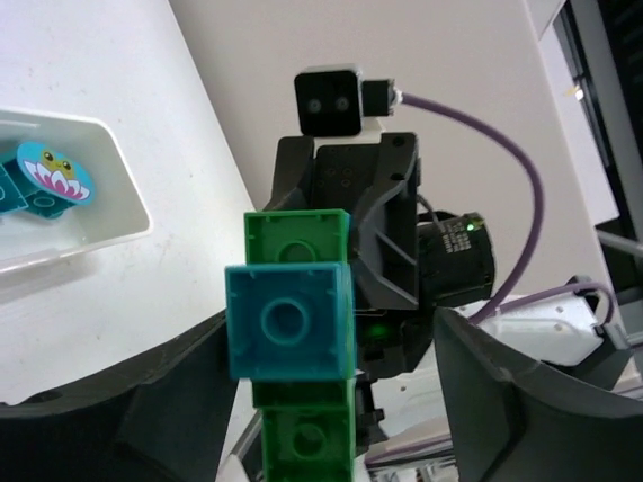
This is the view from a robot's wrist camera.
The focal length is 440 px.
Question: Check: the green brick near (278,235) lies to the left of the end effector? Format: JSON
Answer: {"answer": true}

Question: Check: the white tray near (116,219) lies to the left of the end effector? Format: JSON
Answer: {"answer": true}

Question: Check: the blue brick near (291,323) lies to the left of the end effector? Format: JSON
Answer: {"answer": true}

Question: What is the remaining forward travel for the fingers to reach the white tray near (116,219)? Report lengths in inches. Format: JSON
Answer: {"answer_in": 7.1}

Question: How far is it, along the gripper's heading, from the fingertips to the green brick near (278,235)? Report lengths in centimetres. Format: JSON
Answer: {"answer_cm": 1.3}

